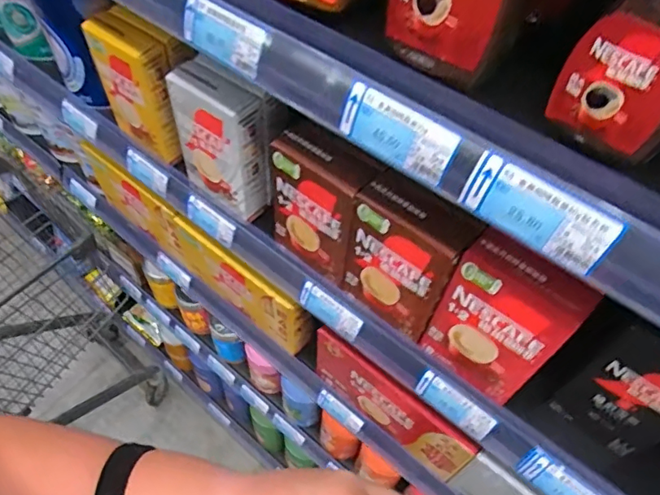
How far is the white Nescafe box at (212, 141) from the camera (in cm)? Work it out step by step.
Edges: (206, 66), (243, 221)
Real size: about 17.7 cm
Apparent size = sqrt((243 - 206)^2 + (221 - 66)^2) = 159 px
Focal length: about 520 px
Distance from the camera = focal length * real size / apparent size = 520 * 17.7 / 159 = 57.9 cm
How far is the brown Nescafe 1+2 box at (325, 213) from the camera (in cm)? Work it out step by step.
Edges: (334, 135), (293, 253)
Real size: about 12.4 cm
Apparent size = sqrt((334 - 293)^2 + (253 - 135)^2) = 125 px
Distance from the camera = focal length * real size / apparent size = 520 * 12.4 / 125 = 51.6 cm
